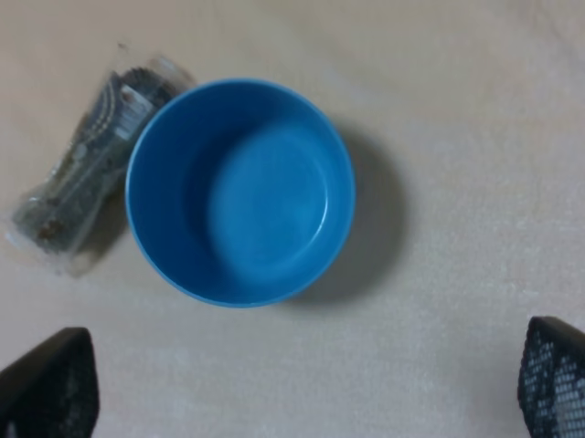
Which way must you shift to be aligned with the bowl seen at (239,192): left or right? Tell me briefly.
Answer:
It's left for the bowl seen at (239,192).
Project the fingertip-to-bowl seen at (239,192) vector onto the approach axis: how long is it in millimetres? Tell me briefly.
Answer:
212 millimeters forward.
